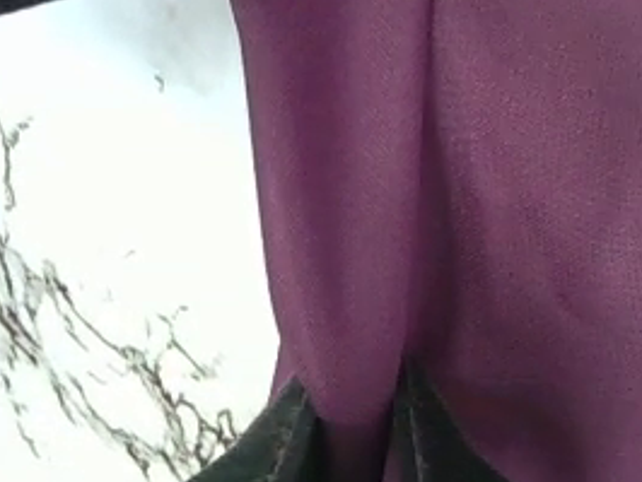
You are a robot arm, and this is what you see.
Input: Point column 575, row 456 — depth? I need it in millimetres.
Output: 144 millimetres
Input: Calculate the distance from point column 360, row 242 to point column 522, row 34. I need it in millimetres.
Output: 36 millimetres
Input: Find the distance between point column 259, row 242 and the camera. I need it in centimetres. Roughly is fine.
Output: 16 centimetres
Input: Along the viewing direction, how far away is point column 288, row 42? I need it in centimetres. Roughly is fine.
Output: 13 centimetres
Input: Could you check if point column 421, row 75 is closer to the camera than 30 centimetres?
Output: Yes
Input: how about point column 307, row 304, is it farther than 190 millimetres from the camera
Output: No
